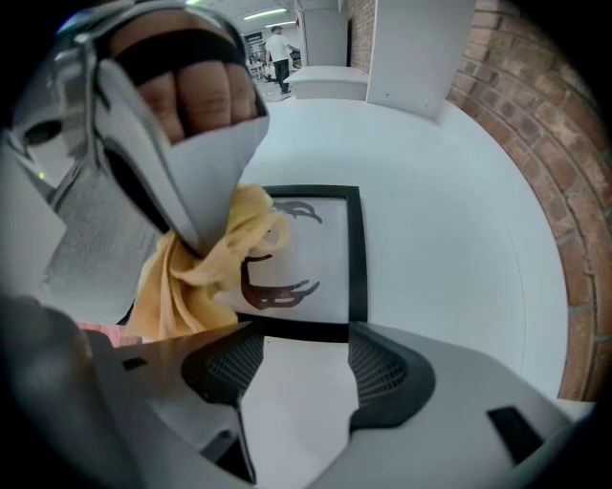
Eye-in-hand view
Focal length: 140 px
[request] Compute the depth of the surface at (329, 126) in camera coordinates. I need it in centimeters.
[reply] Around 22.1 centimeters.
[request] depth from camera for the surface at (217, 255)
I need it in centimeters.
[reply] Around 8.5 centimeters.
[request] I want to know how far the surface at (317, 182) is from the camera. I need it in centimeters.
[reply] Around 16.4 centimeters.
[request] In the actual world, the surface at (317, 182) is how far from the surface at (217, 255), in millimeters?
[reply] Around 135 millimeters.
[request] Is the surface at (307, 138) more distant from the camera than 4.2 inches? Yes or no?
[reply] Yes.
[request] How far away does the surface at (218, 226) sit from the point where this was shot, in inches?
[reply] Around 3.4 inches.
